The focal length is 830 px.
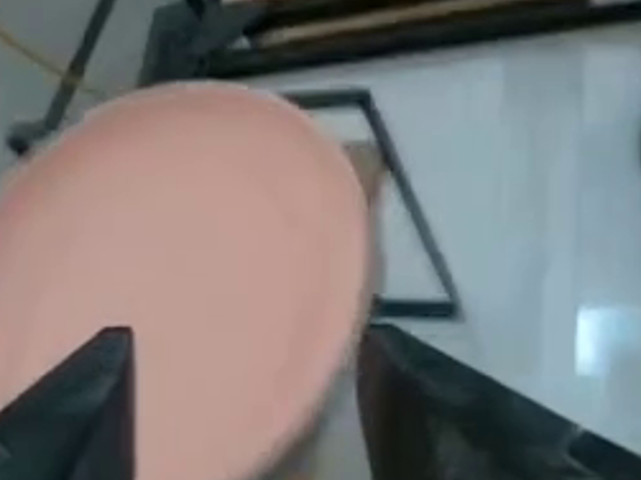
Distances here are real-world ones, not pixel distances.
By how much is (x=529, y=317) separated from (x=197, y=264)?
0.216 metres

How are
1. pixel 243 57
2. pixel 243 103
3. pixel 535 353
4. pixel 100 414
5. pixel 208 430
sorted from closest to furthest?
pixel 100 414 < pixel 208 430 < pixel 243 103 < pixel 535 353 < pixel 243 57

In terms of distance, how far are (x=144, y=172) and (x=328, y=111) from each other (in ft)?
0.924

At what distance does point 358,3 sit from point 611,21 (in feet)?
0.562

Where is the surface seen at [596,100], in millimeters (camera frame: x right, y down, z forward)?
(157, -81, 516)

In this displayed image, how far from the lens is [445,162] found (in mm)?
528

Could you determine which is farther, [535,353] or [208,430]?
[535,353]

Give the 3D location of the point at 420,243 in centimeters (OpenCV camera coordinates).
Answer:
(5.5, 0.2, 49.8)

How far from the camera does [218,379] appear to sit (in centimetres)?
26.6

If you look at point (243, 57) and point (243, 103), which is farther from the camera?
point (243, 57)

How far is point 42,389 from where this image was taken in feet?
0.265

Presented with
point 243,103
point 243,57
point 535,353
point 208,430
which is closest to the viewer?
point 208,430

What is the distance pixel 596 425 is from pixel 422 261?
0.129m

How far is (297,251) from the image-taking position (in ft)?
0.939

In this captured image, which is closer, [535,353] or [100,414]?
[100,414]

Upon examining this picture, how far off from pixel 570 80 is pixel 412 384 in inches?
18.77

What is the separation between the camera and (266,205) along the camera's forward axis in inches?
11.73

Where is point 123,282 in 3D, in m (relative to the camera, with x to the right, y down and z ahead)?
(-0.074, 0.016, 0.304)

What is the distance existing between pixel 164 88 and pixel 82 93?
1.853 m

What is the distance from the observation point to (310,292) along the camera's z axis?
0.276 meters

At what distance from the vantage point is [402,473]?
9.2 cm

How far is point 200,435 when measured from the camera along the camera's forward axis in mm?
257

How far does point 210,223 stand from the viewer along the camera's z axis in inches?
11.99
